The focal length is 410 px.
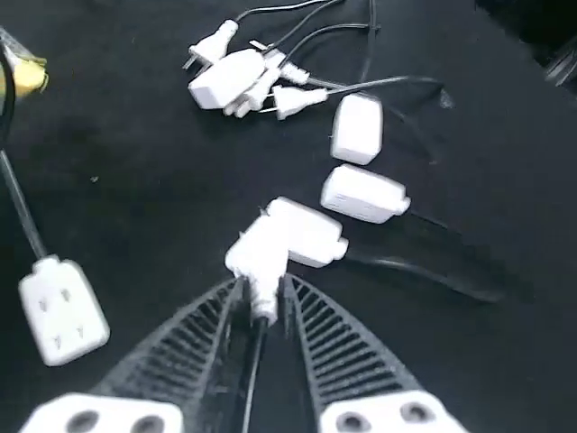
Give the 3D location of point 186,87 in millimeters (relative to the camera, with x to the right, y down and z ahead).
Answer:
(-74, -95, 312)

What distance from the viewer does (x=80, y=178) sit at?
275 millimetres

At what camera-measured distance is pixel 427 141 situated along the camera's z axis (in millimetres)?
338

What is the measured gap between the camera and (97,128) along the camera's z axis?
0.287 metres

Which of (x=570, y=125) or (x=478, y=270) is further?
(x=570, y=125)

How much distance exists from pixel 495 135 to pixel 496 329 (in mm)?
162

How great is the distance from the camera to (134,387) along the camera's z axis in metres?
0.082

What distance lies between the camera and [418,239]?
1.021 feet

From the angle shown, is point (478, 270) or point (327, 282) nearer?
point (327, 282)

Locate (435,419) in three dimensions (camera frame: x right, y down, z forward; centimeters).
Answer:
(2.7, 3.7, 7.3)

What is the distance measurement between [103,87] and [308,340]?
0.892 ft

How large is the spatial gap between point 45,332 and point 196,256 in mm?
96

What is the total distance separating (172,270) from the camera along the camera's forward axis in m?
0.271

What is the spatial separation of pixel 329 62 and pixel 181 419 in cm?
32.1

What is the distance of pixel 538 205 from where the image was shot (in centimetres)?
34.2

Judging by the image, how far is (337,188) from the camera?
28.5 cm

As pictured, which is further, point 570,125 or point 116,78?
point 570,125
